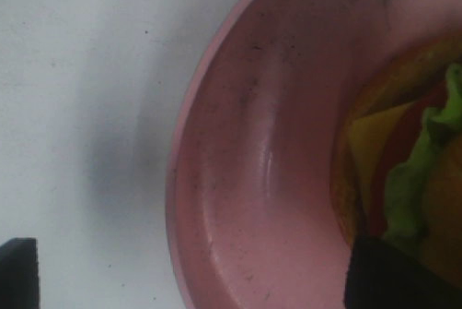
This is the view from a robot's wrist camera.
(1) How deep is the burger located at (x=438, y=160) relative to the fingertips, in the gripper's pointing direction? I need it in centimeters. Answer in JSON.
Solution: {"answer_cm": 1.0}
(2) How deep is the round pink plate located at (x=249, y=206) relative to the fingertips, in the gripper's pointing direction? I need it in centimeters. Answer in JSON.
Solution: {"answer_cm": 6.4}
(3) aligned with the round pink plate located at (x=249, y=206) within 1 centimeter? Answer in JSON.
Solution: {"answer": false}
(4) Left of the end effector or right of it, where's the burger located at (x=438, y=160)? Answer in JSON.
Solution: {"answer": "right"}
